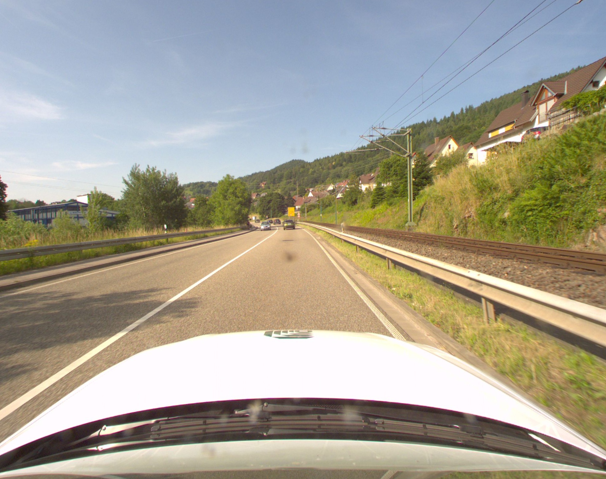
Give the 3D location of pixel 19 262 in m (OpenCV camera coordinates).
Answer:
(-8.81, 0.72, 8.65)

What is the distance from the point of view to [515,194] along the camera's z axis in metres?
13.0

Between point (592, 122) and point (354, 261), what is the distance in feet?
33.4

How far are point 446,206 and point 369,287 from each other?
14604mm

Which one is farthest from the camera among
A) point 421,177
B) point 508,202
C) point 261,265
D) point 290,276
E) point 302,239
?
point 421,177

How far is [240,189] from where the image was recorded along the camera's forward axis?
6008 centimetres

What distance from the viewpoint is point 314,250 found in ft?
46.5

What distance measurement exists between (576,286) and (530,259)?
2154 mm

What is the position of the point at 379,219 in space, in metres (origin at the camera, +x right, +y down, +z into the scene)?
(10.12, -2.81, 40.44)

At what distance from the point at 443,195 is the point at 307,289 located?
54.3 feet

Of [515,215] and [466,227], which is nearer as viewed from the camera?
[515,215]

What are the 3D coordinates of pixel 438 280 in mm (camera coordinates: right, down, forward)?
(2523, 749, 5835)

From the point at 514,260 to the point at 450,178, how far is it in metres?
14.4

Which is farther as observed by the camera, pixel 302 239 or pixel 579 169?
pixel 302 239

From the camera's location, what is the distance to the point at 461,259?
728cm

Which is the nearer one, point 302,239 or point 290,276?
point 290,276

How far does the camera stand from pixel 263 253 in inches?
521

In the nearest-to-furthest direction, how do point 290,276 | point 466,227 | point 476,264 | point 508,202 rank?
1. point 476,264
2. point 290,276
3. point 508,202
4. point 466,227

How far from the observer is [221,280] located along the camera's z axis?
726 centimetres

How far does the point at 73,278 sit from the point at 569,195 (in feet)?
50.8

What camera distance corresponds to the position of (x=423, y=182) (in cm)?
3357

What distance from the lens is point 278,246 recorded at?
16894mm

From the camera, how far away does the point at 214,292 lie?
612 cm
